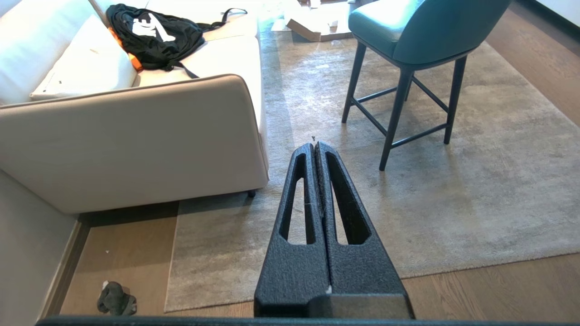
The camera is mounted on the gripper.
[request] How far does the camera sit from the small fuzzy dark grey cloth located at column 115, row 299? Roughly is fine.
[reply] 104 centimeters.
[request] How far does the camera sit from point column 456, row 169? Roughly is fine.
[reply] 134 centimeters.
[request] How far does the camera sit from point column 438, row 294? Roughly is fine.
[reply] 102 centimeters.
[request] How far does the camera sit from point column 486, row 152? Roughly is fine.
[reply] 138 centimeters.
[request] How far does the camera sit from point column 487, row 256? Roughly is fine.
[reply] 109 centimeters.
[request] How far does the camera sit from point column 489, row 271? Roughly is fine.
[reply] 106 centimeters.
